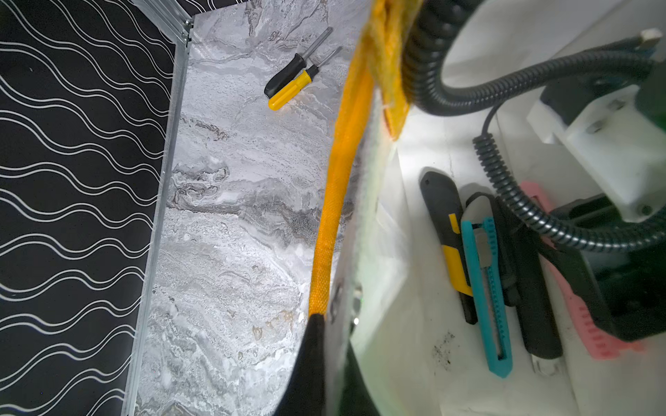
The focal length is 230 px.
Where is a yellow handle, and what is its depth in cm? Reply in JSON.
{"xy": [292, 88], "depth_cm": 35.1}
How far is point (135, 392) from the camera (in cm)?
32.8
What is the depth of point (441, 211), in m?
0.257
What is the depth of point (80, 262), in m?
0.318
